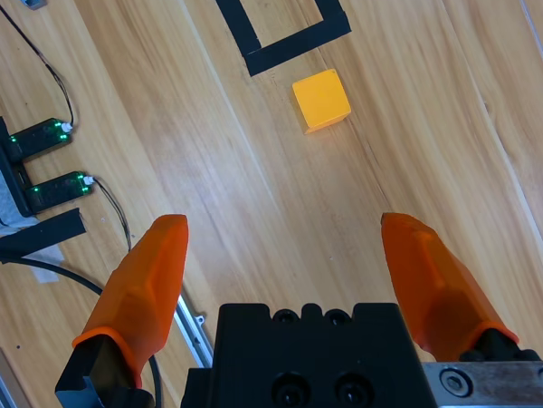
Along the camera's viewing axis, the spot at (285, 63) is 0.327 m out.
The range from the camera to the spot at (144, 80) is 0.328 m.
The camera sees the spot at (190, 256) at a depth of 0.338 m.
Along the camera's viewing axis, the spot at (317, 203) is 0.335 m out.
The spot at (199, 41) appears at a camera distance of 0.326 m.
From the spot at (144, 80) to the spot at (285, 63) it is 0.132 m.
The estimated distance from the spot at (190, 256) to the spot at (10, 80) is 0.234 m.
